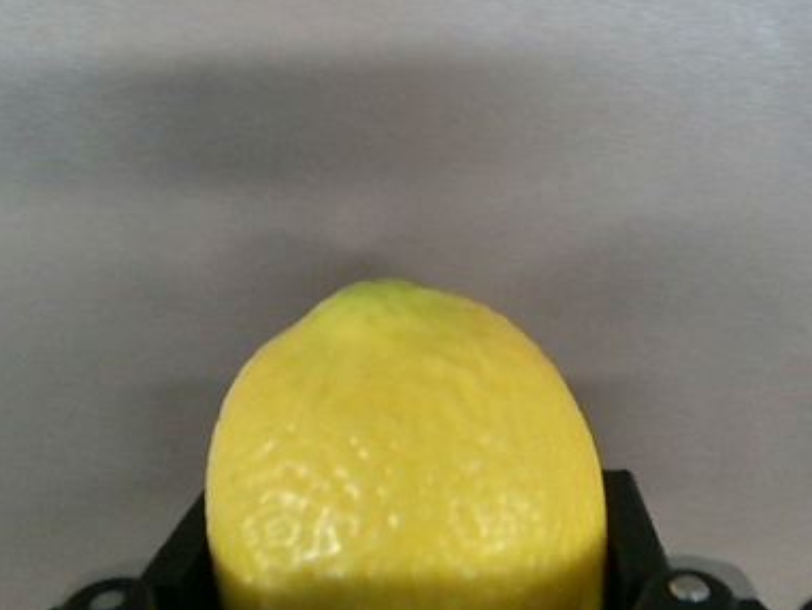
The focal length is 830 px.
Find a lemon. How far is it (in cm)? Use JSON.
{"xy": [410, 504], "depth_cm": 11.2}
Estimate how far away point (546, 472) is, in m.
0.121
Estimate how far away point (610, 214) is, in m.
0.188
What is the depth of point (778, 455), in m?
0.199
